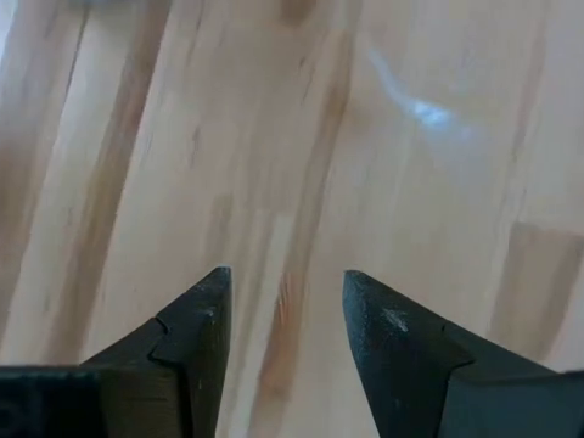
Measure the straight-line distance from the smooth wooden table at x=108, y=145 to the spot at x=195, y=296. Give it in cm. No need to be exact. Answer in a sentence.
The distance of the smooth wooden table at x=108, y=145 from the spot at x=195, y=296 is about 14 cm.

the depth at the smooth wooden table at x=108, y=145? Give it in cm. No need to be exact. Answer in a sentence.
In this image, the depth of the smooth wooden table at x=108, y=145 is roughly 19 cm.

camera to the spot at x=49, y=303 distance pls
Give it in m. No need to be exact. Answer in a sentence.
The range from the camera to the spot at x=49, y=303 is 0.19 m.

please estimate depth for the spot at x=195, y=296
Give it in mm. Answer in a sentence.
The spot at x=195, y=296 has a depth from the camera of 85 mm.

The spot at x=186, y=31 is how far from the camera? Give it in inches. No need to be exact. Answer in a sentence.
The camera is separated from the spot at x=186, y=31 by 8 in.

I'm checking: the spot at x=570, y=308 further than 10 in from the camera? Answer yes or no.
No

